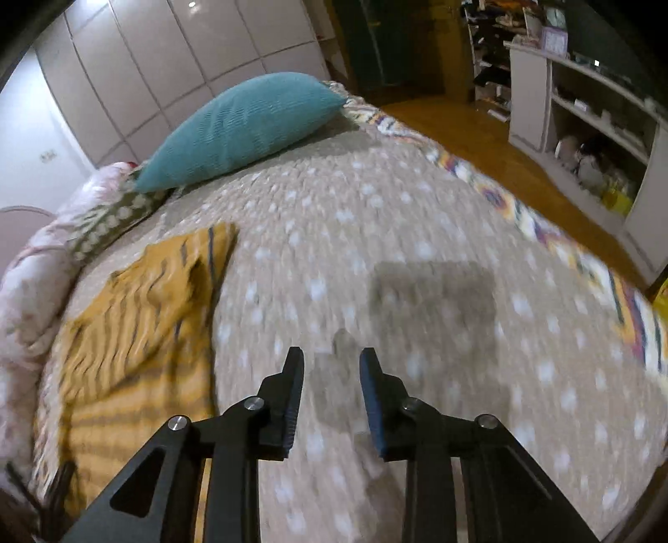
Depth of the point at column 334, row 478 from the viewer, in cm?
13.0
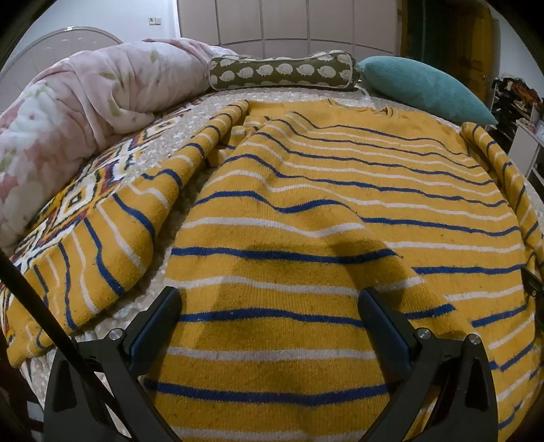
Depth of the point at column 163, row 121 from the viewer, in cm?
37.2
